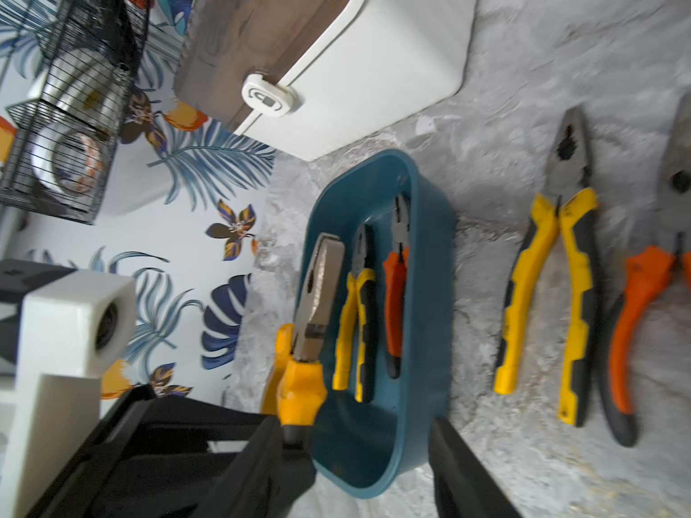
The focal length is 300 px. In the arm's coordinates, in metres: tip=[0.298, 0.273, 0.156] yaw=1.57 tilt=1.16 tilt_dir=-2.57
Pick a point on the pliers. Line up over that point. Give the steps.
Pliers: pixel (681, 245)
Where the gripper would land: (551, 423)
Gap right in the image ≈ 0.079 m
Gap up in the image ≈ 0.074 m
Image right, in the arm's axes = (cos(yaw), sin(yaw)) = (cos(1.57), sin(1.57)) = (0.001, 1.000)
Image up, in the arm's axes = (-sin(yaw), cos(yaw)) = (-1.000, 0.001)
Move = gap right · image right + gap up · image up = 0.079 · (0.001, 1.000) + 0.074 · (-1.000, 0.001) = (-0.074, 0.079) m
Goal = tip + move = (0.298, 0.273) + (-0.074, 0.079) = (0.224, 0.352) m
Distance to move = √((-0.074)² + 0.079²) = 0.108 m
Lined up before the move (within 0.02 m)? 0.108 ≥ 0.02, so no
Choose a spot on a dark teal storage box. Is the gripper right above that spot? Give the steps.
Dark teal storage box: pixel (369, 444)
Where the gripper would land: (551, 423)
Gap right in the image ≈ -0.154 m
Gap up in the image ≈ -0.022 m
Image right, in the arm's axes = (cos(yaw), sin(yaw)) = (cos(1.57), sin(1.57)) = (0.001, 1.000)
Image up, in the arm's axes = (-sin(yaw), cos(yaw)) = (-1.000, 0.001)
Move = gap right · image right + gap up · image up = -0.154 · (0.001, 1.000) + (-0.022) · (-1.000, 0.001) = (0.022, -0.154) m
Goal = tip + move = (0.298, 0.273) + (0.022, -0.154) = (0.320, 0.119) m
Distance to move = √(0.022² + (-0.154)²) = 0.156 m
Lined up (within 0.02 m)? 0.156 ≥ 0.02, so no
